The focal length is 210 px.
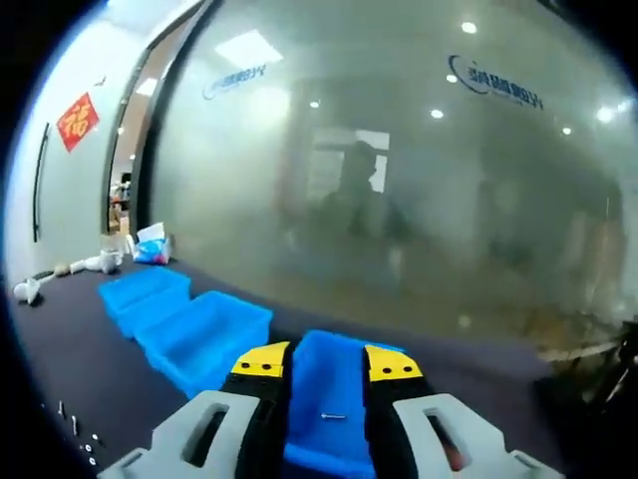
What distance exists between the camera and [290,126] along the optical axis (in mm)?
368

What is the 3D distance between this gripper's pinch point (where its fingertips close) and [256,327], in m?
0.158

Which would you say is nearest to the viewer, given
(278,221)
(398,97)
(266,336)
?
(266,336)

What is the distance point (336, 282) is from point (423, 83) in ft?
1.378

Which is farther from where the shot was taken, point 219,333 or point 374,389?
point 219,333

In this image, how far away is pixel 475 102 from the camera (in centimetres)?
24.9

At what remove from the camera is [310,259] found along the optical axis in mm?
403

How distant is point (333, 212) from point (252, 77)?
40.8 centimetres

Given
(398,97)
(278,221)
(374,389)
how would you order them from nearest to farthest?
(374,389) < (398,97) < (278,221)

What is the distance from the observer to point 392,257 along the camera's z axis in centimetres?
35.4

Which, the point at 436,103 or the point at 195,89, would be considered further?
the point at 195,89

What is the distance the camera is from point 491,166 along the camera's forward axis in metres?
0.267

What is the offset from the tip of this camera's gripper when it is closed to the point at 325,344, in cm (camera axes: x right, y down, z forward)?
(-1.5, 6.3, 10.9)

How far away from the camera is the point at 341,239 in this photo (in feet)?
1.237

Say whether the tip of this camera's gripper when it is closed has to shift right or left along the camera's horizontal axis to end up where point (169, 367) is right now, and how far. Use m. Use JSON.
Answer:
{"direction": "left", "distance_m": 0.166}

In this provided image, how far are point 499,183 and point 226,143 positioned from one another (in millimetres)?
582

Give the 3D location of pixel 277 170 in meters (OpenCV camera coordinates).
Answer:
(-0.101, -0.151, 0.392)

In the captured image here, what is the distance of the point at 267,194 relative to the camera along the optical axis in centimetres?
40.8

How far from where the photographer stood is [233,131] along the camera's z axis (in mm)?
411

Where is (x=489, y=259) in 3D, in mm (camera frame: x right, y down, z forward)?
(285, 24, 295)

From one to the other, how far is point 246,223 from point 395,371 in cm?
43.0

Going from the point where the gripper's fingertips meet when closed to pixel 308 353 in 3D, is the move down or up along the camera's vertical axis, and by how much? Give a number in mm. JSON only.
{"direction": "down", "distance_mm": 68}

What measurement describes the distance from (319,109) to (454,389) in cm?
51.5

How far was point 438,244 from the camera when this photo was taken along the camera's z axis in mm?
324

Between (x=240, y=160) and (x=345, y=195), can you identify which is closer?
(x=345, y=195)

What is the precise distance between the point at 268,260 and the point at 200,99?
54.1 centimetres

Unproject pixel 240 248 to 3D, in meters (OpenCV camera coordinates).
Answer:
(-0.201, 0.006, 0.454)
